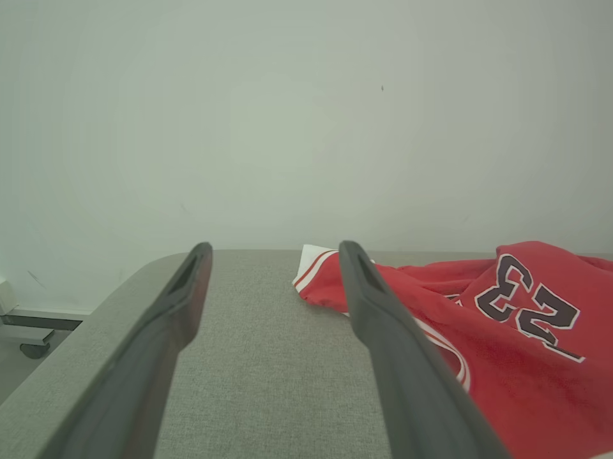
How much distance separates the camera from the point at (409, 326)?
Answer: Relative to the camera, the point at (409, 326) sits at a depth of 7.6 cm.
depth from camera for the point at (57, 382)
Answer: The estimated depth of the point at (57, 382) from the camera is 26.2 cm.
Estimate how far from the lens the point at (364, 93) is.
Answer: The range from the camera to the point at (364, 93) is 57.6 cm.
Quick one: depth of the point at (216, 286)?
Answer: The distance from the camera to the point at (216, 286) is 40.5 cm.
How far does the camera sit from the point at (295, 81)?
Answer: The point at (295, 81) lies at roughly 57.0 cm from the camera.
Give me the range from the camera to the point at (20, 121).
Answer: Relative to the camera, the point at (20, 121) sits at a depth of 59.0 cm.
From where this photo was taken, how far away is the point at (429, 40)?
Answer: The z-distance from the camera to the point at (429, 40) is 54.6 cm.
